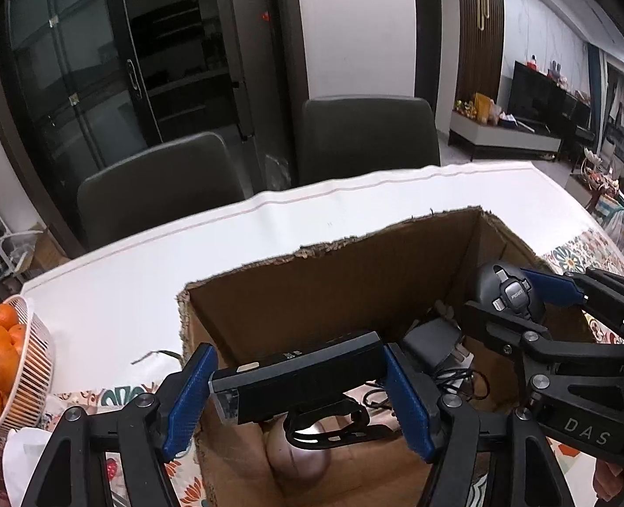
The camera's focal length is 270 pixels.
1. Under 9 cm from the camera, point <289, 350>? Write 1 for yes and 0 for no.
0
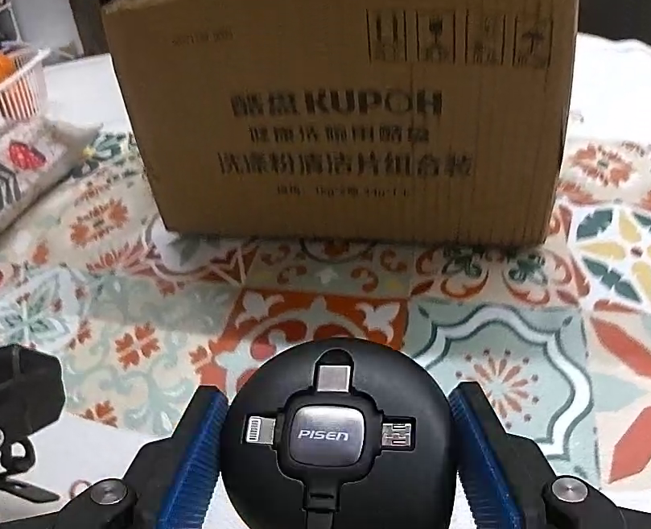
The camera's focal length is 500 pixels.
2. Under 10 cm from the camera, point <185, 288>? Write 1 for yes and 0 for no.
0
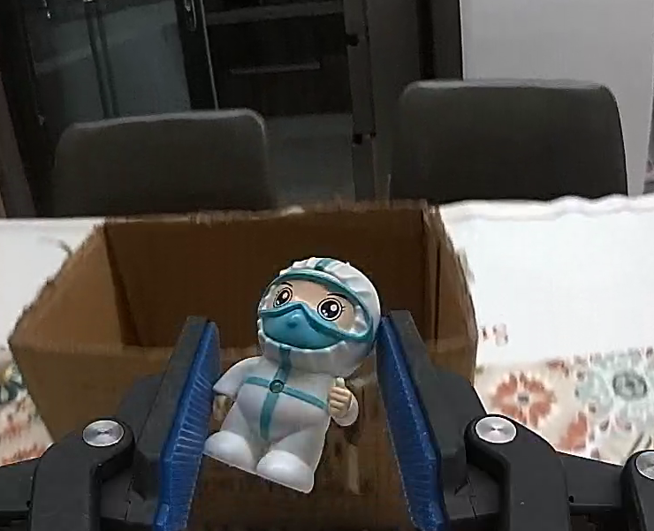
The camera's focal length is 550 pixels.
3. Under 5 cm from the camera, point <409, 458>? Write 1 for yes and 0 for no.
0
